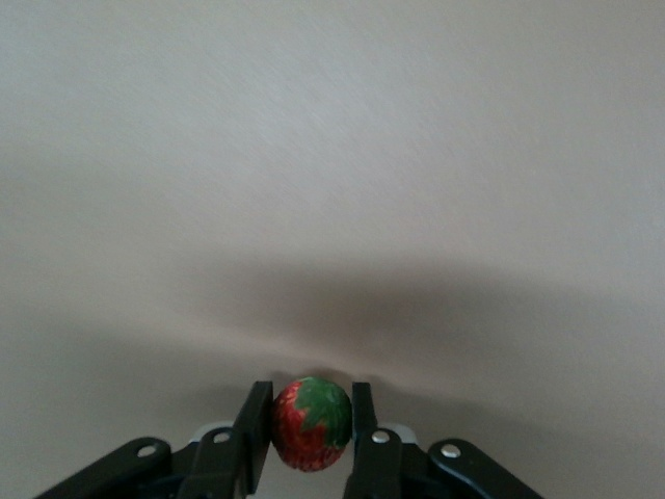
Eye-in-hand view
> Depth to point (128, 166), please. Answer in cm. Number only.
16.7
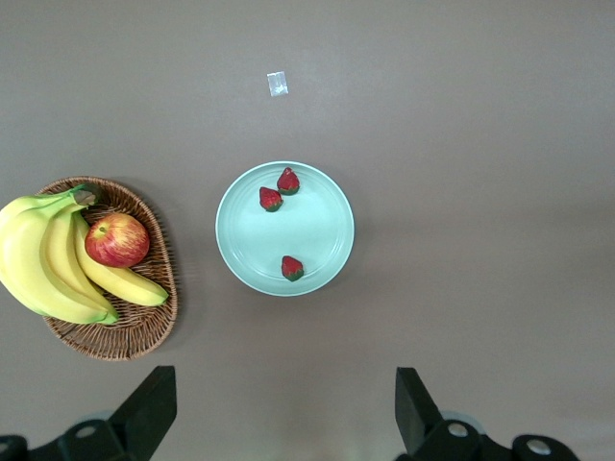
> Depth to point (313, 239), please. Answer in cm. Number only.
55.6
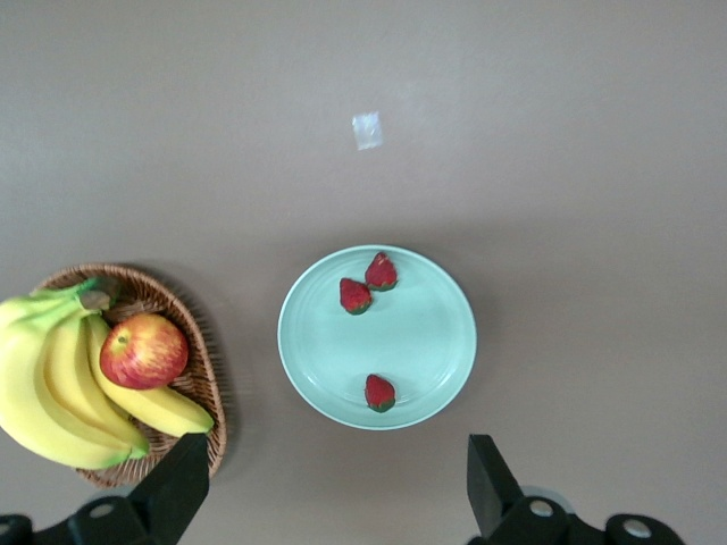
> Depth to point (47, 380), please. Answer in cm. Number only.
40.4
